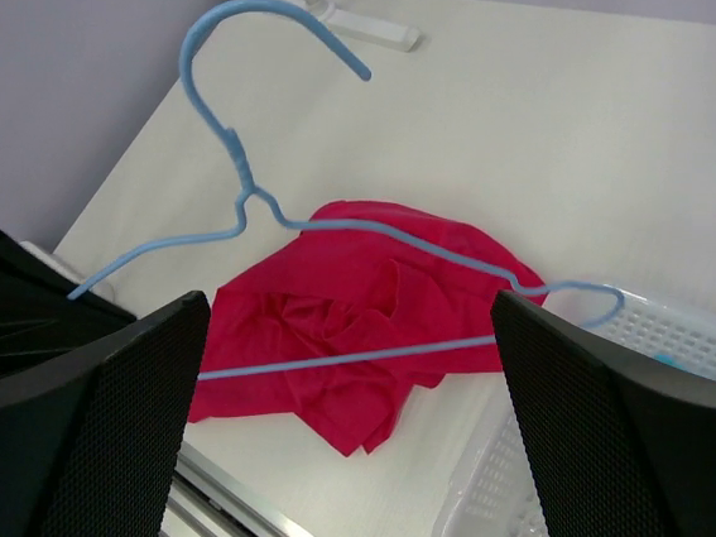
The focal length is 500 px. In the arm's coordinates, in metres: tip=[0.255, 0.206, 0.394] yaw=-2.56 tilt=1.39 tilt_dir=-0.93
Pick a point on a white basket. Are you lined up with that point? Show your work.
White basket: pixel (493, 502)
Where the gripper would land if lowered vertically: (481, 446)
Offset right in the picture: about 0.008 m
Offset up in the picture: about -0.047 m
Picture right, in the arm's axes = (cos(yaw), sin(yaw)) = (cos(-2.56), sin(-2.56)) = (-0.836, -0.549)
Picture up, in the arm's axes = (-sin(yaw), cos(yaw)) = (0.549, -0.836)
Move = offset right * picture right + offset up * picture up = 0.008 * (-0.836, -0.549) + (-0.047) * (0.549, -0.836) = (-0.032, 0.035) m
New position = tip + move = (0.255, 0.206) + (-0.032, 0.035) = (0.223, 0.241) m
Length of the move = sqrt((-0.032)^2 + 0.035^2) = 0.047 m
Lined up (within 0.02 m)? 0.047 >= 0.02, so no
